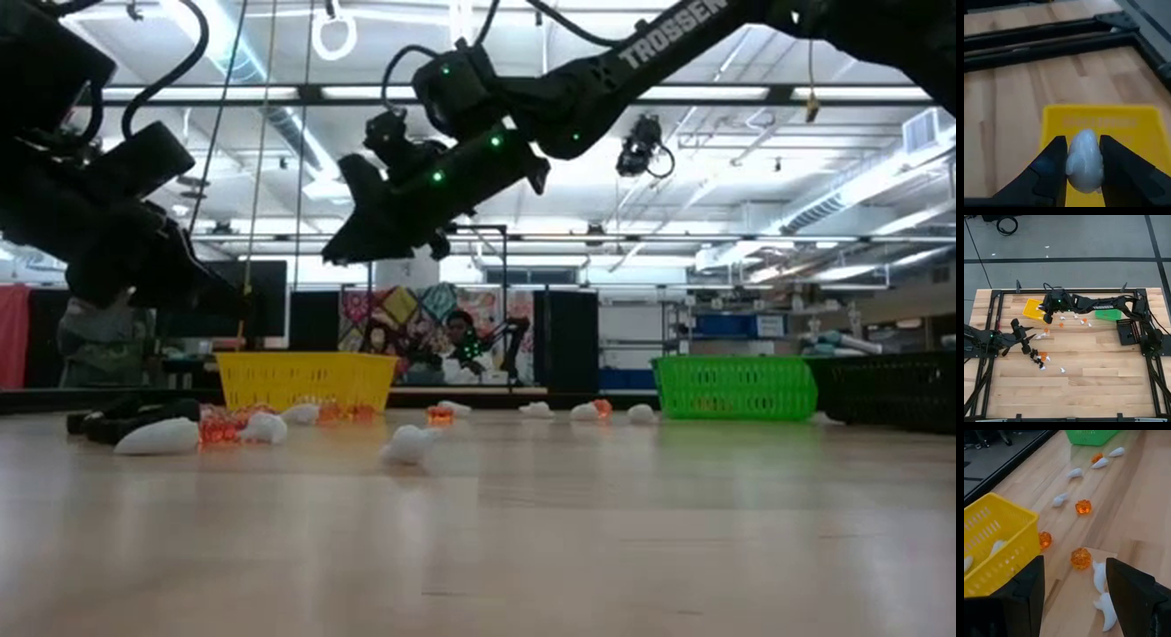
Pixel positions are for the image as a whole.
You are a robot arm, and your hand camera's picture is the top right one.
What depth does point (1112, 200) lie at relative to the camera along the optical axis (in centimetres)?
8.7

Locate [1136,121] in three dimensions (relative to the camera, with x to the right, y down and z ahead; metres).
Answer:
(0.070, 0.018, 0.258)

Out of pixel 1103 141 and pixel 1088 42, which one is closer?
pixel 1103 141

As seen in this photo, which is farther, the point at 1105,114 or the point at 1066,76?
the point at 1066,76

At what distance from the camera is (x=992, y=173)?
0.260 metres

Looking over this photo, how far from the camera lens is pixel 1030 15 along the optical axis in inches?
19.06

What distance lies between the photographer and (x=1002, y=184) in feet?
0.827

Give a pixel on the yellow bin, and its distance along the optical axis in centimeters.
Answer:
[1132,128], 26.3 centimeters

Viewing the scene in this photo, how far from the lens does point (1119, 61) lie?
392 mm

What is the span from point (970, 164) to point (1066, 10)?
358 millimetres

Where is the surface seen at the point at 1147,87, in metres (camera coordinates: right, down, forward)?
(0.111, -0.022, 0.353)

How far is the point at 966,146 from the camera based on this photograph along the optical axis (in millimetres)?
282

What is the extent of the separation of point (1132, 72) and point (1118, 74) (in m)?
0.021

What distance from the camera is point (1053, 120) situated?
248 millimetres

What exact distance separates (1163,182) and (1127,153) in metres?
0.021

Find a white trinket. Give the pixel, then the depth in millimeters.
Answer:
(1084, 161), 94 millimeters

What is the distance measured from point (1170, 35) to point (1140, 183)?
2.098 m

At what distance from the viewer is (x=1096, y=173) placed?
0.094 metres
